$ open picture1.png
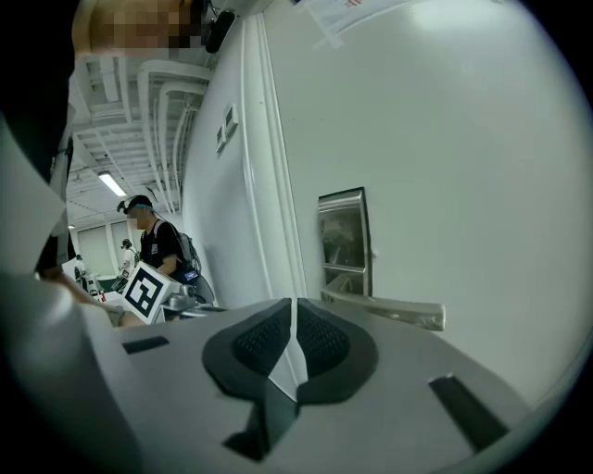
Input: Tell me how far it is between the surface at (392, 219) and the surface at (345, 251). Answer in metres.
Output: 0.071 m
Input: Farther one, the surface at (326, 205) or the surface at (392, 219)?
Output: The surface at (326, 205)
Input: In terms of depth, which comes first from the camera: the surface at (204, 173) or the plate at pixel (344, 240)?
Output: The plate at pixel (344, 240)
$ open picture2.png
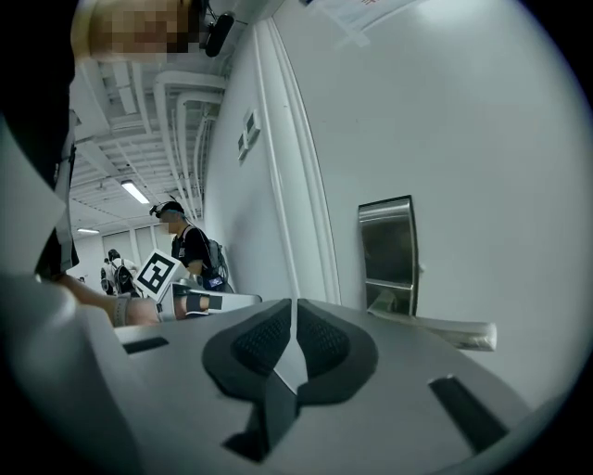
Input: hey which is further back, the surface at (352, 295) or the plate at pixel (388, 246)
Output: The surface at (352, 295)
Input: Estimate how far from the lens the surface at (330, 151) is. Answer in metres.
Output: 0.204 m
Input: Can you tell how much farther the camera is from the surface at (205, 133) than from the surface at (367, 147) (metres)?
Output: 1.095 m
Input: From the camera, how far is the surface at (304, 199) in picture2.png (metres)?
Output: 0.255 m
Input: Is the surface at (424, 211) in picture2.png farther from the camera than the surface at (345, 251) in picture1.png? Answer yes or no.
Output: No
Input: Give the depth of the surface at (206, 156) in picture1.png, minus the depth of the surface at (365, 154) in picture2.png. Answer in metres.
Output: 0.513 m
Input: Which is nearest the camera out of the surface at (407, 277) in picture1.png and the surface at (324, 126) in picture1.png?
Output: The surface at (407, 277) in picture1.png
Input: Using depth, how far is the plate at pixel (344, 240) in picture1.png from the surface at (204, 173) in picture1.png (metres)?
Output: 0.920 m
